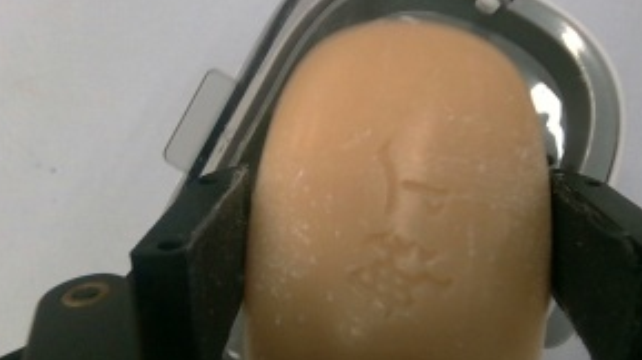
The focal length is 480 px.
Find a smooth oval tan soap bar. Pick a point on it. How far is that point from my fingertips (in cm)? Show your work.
Where the fingertips would meet: at (385, 192), depth ≈ 10.8 cm
Smooth oval tan soap bar: at (398, 252), depth ≈ 7.6 cm
Ahead = object depth - fingertip depth = 7.6 - 10.8 = -3.2 cm
Right of the fingertips ≈ 0.1 cm
Down from the fingertips ≈ 1.1 cm
Total distance = √(ahead² + right² + down²) = √((-3.2)² + 0.1² + 1.1²) = 3.4 cm
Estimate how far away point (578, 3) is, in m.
0.161
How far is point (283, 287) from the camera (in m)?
0.080
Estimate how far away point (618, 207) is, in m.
0.084
